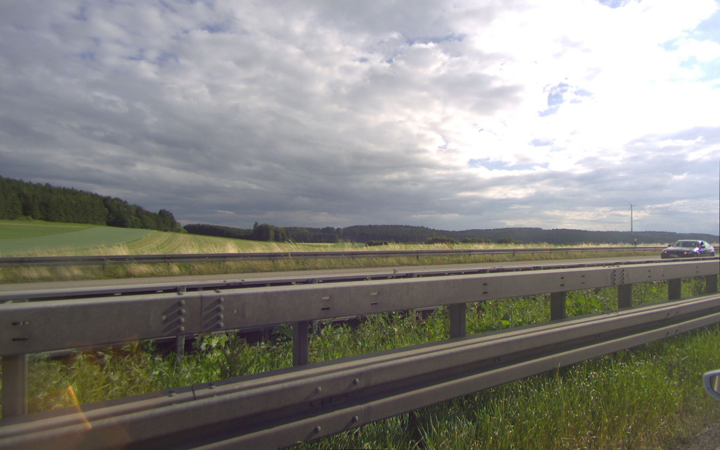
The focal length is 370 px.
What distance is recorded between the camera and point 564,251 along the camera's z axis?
88.9 feet

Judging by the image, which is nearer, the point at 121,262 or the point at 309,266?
the point at 121,262

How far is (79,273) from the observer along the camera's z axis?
12.2 metres

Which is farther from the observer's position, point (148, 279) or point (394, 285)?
point (148, 279)

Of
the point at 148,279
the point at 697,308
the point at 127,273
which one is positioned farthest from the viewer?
the point at 127,273

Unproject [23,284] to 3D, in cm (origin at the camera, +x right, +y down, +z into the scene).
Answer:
(-951, 153, 1034)

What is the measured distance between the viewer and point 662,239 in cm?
3695

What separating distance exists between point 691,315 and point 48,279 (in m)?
15.6

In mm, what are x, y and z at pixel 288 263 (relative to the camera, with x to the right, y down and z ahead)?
(-3251, 1488, 16095)

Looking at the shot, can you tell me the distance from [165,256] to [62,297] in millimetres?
5309

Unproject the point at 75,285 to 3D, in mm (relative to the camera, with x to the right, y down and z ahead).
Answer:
(-7856, 1520, 10084)

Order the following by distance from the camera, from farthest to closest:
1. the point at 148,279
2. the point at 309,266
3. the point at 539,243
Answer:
the point at 539,243, the point at 309,266, the point at 148,279

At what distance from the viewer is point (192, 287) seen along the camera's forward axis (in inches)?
399

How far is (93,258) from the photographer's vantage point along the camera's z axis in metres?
12.7

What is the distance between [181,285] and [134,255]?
4.44 meters

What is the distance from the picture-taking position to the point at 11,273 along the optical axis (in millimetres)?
11487

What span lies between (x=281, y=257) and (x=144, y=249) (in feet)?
17.4

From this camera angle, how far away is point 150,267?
13.4m

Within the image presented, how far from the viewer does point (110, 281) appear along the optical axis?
1106 centimetres

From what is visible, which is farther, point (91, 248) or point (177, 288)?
point (91, 248)

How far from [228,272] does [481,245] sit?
15527 mm

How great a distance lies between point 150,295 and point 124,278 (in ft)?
13.0

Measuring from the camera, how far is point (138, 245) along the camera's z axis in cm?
1448
